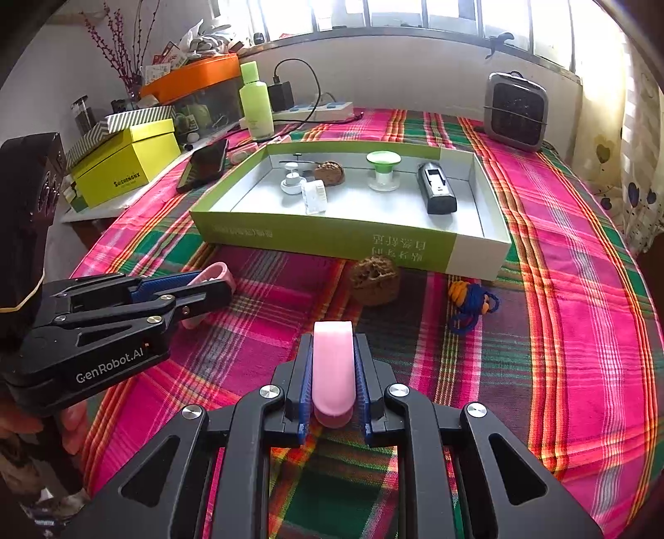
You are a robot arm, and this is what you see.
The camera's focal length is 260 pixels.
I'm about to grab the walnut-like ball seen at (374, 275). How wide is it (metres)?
About 0.027 metres.
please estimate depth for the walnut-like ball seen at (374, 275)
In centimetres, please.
Roughly 13.8 centimetres.
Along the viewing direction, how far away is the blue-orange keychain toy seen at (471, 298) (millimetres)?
I'd estimate 128 millimetres.
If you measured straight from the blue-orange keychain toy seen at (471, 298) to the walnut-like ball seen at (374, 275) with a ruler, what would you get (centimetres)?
Around 5.8 centimetres.
